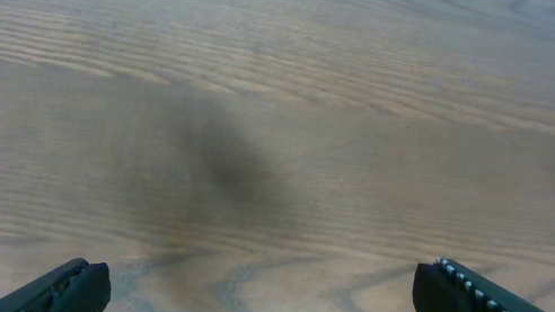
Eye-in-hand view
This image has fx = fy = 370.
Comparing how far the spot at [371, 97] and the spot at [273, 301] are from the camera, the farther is the spot at [371, 97].
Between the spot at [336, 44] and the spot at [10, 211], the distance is 0.413 meters.
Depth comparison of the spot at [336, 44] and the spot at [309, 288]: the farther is the spot at [336, 44].
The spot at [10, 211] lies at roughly 0.311 meters from the camera.
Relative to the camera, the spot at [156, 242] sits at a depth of 0.329 meters.
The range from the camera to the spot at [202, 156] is 0.377 meters.
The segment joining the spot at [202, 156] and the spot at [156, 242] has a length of 0.098 meters.
